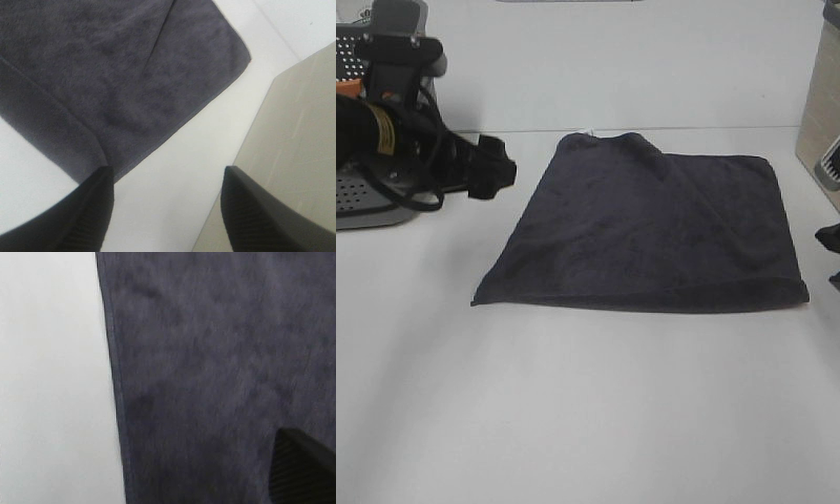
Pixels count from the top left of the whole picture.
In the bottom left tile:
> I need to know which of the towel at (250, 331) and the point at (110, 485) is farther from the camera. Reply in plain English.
Of the towel at (250, 331) and the point at (110, 485), the one farther from the camera is the towel at (250, 331).
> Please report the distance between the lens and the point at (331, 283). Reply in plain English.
Along the camera's viewing axis, the point at (331, 283) is 32.1 cm out.
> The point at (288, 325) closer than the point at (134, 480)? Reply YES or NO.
NO.
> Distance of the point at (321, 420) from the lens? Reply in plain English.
The depth at the point at (321, 420) is 27.7 cm.
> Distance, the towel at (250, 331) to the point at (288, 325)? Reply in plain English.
The straight-line distance between the towel at (250, 331) and the point at (288, 325) is 2.8 cm.
